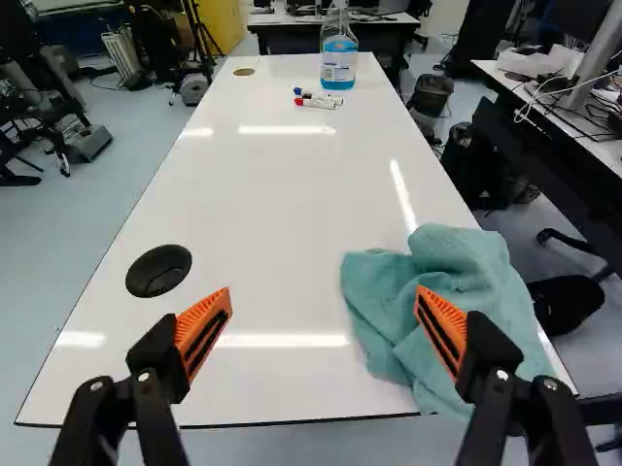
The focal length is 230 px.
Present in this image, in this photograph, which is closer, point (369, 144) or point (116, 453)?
point (116, 453)

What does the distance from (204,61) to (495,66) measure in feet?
8.071

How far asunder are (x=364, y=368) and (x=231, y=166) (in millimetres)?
448

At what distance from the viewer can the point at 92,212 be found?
1.470m

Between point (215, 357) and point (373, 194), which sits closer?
point (215, 357)

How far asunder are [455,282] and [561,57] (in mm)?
1053

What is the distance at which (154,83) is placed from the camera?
2812 mm

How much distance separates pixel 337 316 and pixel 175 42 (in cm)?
366.0

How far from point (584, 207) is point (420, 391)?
0.713 m

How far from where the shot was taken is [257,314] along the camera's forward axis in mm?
295

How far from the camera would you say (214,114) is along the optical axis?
636mm

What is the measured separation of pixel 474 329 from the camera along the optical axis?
0.390 ft

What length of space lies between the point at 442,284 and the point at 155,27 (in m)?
3.546

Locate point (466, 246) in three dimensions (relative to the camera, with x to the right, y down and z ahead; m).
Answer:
(0.153, 0.003, 0.243)

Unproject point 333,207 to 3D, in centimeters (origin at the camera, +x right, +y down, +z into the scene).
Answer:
(2.4, -6.4, 41.4)

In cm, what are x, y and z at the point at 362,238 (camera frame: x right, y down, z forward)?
(6.8, -0.7, 37.0)

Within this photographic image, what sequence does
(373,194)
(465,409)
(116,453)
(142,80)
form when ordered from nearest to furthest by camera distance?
(116,453)
(465,409)
(373,194)
(142,80)

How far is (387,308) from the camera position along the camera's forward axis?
0.279 m

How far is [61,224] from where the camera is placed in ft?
4.607

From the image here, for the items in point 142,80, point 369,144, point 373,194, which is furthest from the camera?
point 142,80

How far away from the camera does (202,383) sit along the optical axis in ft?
0.812

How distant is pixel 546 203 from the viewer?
5.002ft

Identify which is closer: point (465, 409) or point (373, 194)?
point (465, 409)
